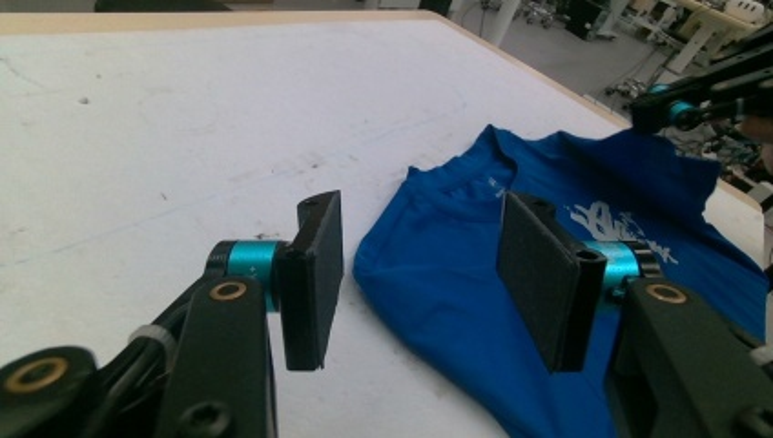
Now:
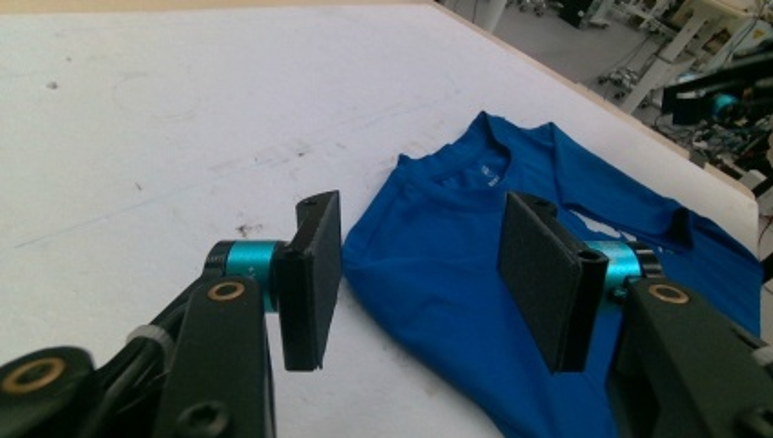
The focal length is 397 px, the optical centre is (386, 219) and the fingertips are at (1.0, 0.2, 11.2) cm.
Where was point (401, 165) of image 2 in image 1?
[411, 176]
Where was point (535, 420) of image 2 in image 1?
[539, 421]
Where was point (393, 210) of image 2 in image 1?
[403, 220]
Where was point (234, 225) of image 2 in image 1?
[252, 233]
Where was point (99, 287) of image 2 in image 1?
[129, 290]
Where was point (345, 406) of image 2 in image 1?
[358, 405]
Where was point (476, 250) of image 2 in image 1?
[483, 259]
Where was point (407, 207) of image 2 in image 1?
[417, 217]
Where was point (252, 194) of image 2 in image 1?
[269, 204]
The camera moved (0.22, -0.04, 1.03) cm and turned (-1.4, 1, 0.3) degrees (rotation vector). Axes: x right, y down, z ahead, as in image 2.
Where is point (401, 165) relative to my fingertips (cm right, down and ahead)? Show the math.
In image 1: (411, 176)
Lens distortion: small
Without the rotation = (411, 176) rotated by (1.4, -1, -0.3) degrees = (404, 166)
Shift in x = 404 - 401 = 3 px, too small to triangulate
Estimated depth ≈ 25.9 cm
Right of the camera = (x - centre x) × depth / focal length = (401 - 386) × 25.9 / 397 = 1.0 cm
Down from the camera = (y - centre y) × depth / focal length = (165 - 219) × 25.9 / 397 = -3.5 cm
Offset = (right, down, depth) - fingertips = (1.0, -3.5, 25.9) - (1.0, 0.2, 11.2) = (0.0, -3.7, 14.7) cm
Would closing now pinch that exact spot? no
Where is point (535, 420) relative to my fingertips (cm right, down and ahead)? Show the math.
In image 1: (539, 421)
Lens distortion: small
Without the rotation = (539, 421) rotated by (1.4, -1, -0.3) degrees = (530, 407)
Shift in y = 407 - 420 = -13 px
Pixels from centre = 407 - 219 = 188 px
Depth = (focal length × move down - pixels from centre × move ahead) / shift = (397 × (-0.04) - 188 × 1.03) / (-13) = (-15.88 - 193.64) / (-13) = -209.52 / (-13) = 16.1 cm
Right of the camera = (x - centre x) × depth / focal length = (535 - 386) × 16.1 / 397 = 6.0 cm
Down from the camera = (y - centre y) × depth / focal length = (420 - 219) × 16.1 / 397 = 8.2 cm
Offset = (right, down, depth) - fingertips = (6.0, 8.2, 16.1) - (1.0, 0.2, 11.2) = (5.0, 8.0, 4.9) cm
Would closing now pinch that exact spot? no
